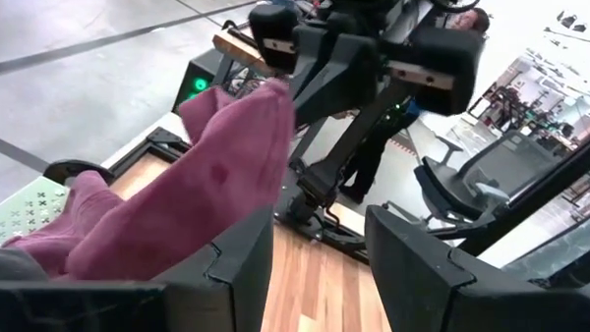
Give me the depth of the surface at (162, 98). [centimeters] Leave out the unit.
242.0

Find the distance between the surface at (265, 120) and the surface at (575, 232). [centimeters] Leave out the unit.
272.1

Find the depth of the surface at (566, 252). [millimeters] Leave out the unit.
2107

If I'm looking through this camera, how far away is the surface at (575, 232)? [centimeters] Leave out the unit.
210.0

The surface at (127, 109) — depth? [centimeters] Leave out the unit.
211.2

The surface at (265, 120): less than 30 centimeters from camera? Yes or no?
yes

